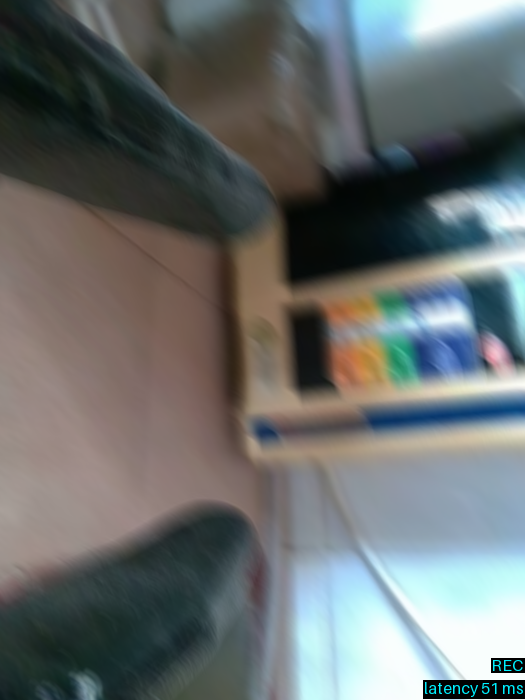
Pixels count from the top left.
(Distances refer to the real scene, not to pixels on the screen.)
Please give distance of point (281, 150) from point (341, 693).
Around 50.0cm.
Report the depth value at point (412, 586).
Around 42.9cm.
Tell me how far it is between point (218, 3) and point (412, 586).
Around 54.6cm.
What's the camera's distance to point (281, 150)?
Around 30.9cm.
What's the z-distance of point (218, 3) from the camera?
Around 34.2cm.
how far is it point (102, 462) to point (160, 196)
Around 19.4cm.
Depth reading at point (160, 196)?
Around 7.4cm.
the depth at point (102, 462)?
Around 23.4cm.
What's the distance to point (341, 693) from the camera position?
Around 42.7cm.
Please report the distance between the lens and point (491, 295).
Around 30.4cm.
